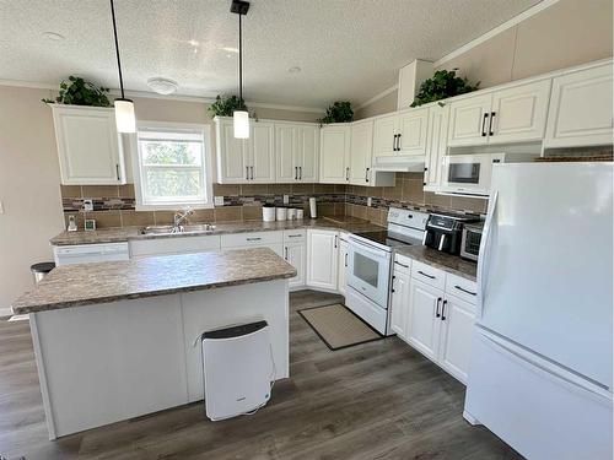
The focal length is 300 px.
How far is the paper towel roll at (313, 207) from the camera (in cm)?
448.8
